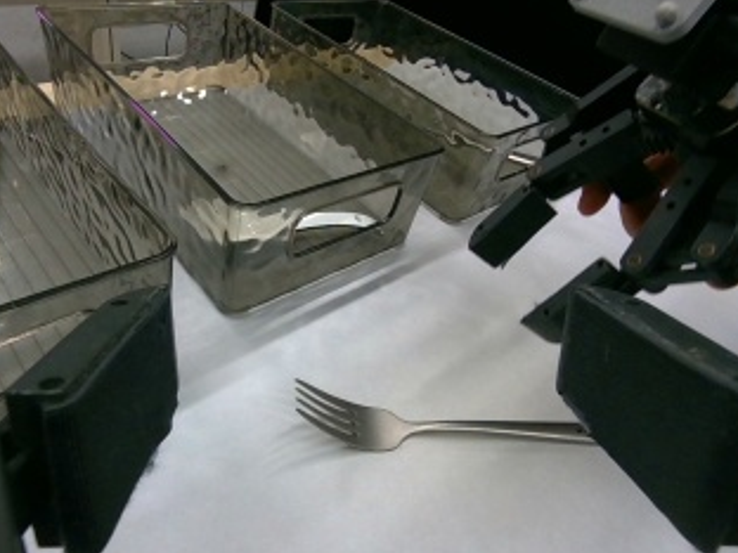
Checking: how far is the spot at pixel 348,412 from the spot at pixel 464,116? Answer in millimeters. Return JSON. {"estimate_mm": 377}
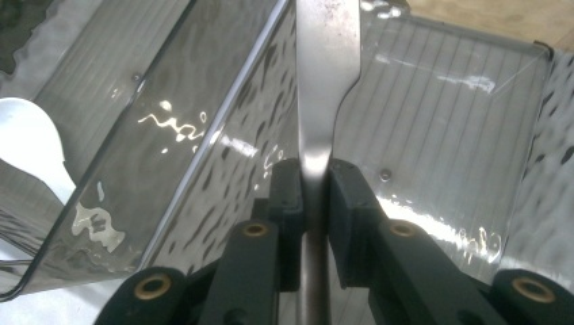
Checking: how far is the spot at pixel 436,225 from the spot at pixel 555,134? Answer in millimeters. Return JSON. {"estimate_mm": 80}
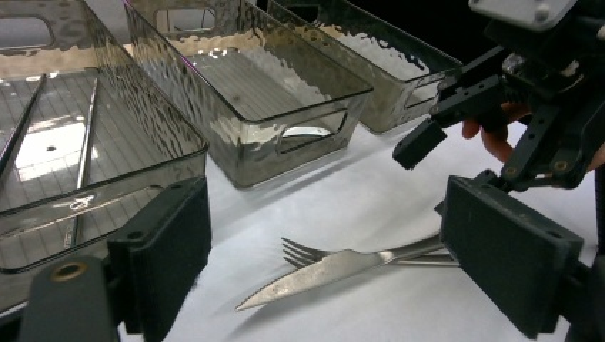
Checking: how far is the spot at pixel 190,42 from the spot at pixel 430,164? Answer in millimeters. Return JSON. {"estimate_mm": 357}
